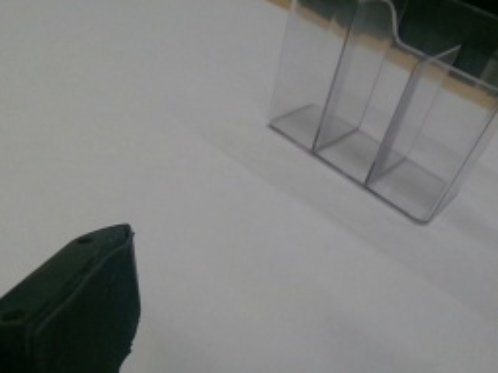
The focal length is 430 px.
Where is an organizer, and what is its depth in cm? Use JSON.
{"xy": [405, 63], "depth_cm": 21.1}
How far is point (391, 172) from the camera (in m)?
0.243
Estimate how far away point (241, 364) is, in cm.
16.2
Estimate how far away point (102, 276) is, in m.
0.073
